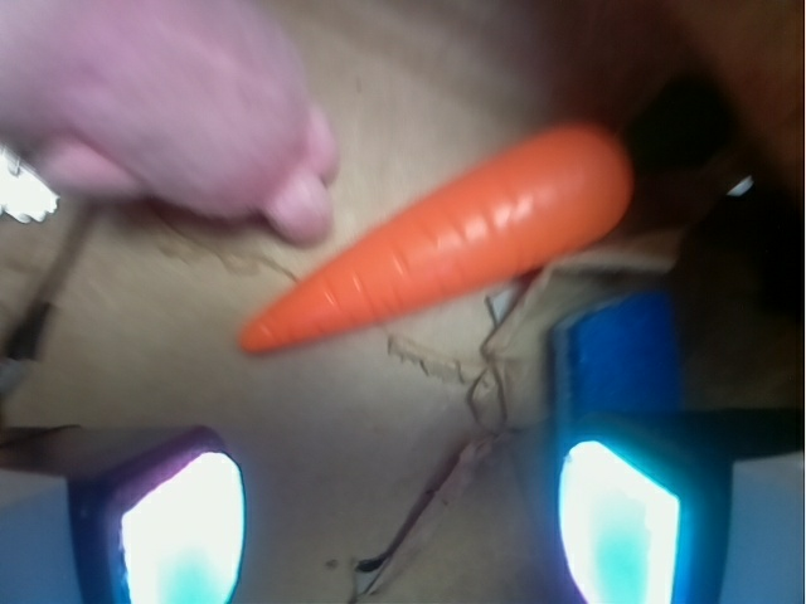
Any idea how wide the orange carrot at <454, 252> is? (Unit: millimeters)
23 mm
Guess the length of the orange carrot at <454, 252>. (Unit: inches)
3.8 in
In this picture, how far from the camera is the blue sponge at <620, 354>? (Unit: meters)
0.100 m
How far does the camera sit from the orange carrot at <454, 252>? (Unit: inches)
3.5 in
